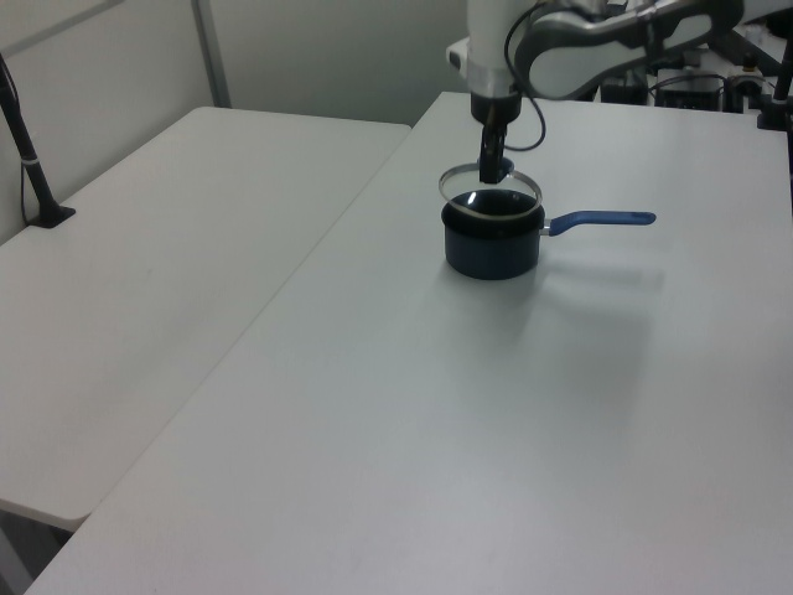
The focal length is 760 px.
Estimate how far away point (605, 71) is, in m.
0.907
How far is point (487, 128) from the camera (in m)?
1.112
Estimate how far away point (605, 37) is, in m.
0.879
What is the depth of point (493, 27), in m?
0.976
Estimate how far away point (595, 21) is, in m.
0.931
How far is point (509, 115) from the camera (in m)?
1.096
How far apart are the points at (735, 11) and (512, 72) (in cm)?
28.9
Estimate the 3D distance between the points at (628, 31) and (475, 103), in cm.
27.6
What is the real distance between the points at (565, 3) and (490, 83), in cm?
15.3
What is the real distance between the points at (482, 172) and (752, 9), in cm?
42.4
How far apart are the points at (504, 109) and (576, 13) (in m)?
0.193
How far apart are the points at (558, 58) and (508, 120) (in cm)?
20.9
